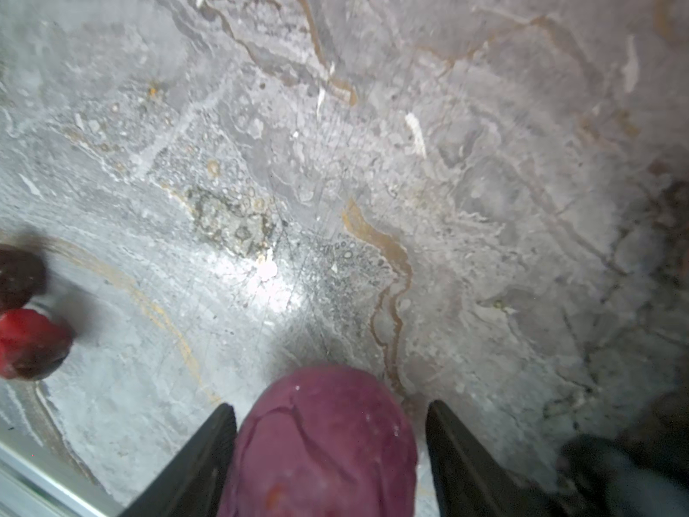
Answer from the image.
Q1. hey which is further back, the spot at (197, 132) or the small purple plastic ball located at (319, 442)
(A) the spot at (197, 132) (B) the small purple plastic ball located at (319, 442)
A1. A

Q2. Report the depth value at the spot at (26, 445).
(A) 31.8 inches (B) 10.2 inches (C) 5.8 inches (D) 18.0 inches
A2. C

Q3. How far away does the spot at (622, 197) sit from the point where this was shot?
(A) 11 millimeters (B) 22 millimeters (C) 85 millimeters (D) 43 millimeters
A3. C

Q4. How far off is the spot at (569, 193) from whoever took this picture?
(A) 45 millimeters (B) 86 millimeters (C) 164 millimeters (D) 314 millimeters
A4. B

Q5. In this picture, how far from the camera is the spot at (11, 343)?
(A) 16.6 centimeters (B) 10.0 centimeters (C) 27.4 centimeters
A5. B

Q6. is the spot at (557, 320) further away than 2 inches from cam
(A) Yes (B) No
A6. A

